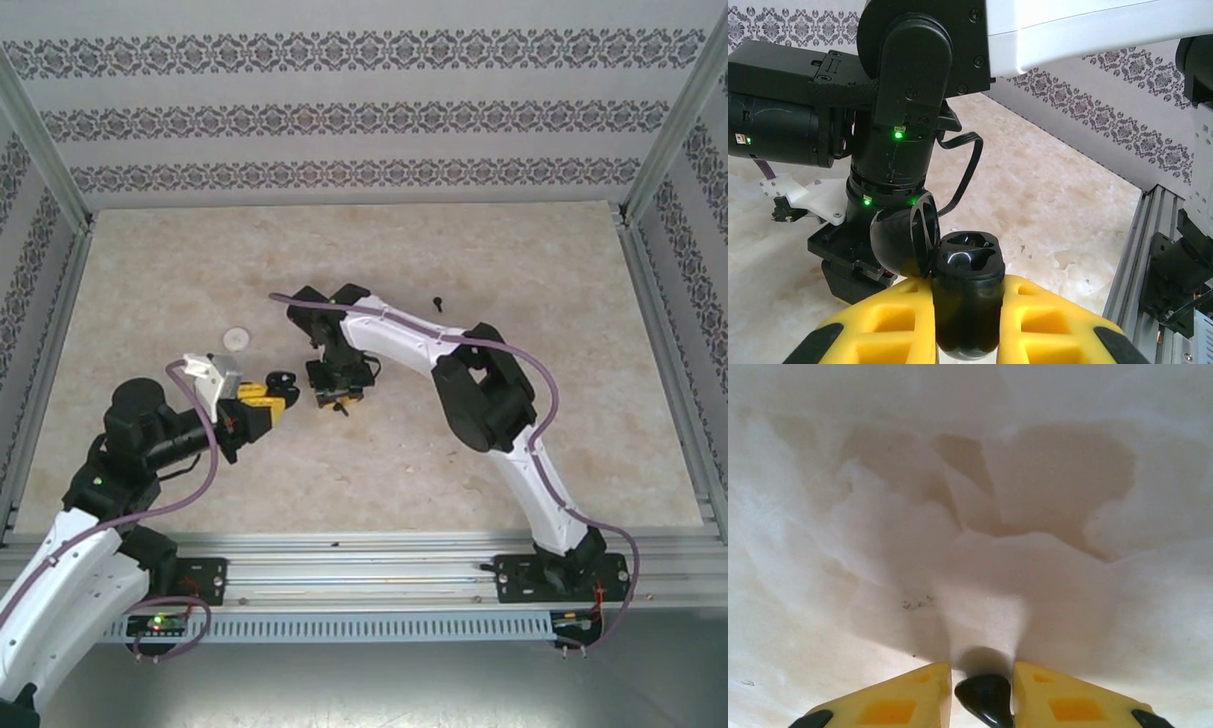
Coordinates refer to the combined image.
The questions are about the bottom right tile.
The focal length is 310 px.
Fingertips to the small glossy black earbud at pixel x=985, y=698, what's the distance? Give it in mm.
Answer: 6
